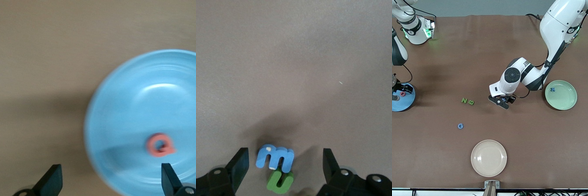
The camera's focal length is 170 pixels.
Prompt: If the gripper moves 3.7cm in the direction it points, is it still short of the blue plate seen at (178, 100), or not?
A: No
B: Yes
Response: B

Prompt: I want to know the distance between the gripper fingertips and the red-pink round uppercase letter seen at (160, 145).
A: 17.7cm
B: 4.7cm
C: 9.1cm
D: 2.4cm
Response: C

Prompt: Give me the side offset to the blue plate seen at (178, 100), measured from the fingertips.
A: left: 8.4cm
B: right: 8.4cm
Response: B

Prompt: wrist view, fingers at the blue plate seen at (178, 100), up or down?
A: down
B: up
Response: B

